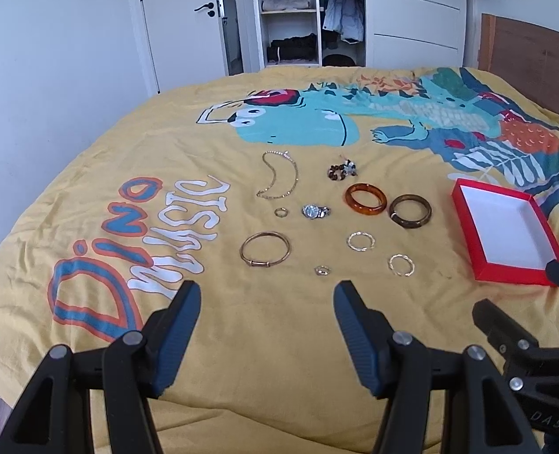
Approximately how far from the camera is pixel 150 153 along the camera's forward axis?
24.10 inches

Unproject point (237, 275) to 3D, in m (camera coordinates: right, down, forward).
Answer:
(-0.054, 0.064, 0.346)

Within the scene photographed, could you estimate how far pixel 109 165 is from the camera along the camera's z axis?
607mm

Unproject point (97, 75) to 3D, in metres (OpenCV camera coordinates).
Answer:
(-1.303, -1.085, 1.389)

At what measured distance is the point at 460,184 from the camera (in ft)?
1.381

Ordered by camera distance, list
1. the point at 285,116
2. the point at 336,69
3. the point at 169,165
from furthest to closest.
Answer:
the point at 336,69 → the point at 285,116 → the point at 169,165

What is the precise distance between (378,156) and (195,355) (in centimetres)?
51.0

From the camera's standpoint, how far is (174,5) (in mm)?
1421

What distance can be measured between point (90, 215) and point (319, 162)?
0.487 meters

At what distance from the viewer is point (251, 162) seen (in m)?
0.552

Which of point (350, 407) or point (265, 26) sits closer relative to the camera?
point (350, 407)

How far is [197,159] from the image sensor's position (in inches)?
22.30

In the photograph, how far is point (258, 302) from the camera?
314 millimetres

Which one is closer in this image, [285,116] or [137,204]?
[137,204]

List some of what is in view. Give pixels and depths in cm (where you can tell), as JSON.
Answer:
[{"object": "watch", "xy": [315, 211], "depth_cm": 43.9}, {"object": "amber bangle", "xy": [365, 198]}, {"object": "white door", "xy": [183, 5], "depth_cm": 140.7}, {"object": "thin gold bangle", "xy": [264, 250]}, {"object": "dark brown bangle", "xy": [409, 210]}, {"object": "empty red box", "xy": [506, 232]}]

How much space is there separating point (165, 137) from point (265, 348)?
2.070 feet

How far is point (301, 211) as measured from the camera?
1.448 feet

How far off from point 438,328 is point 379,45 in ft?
5.469
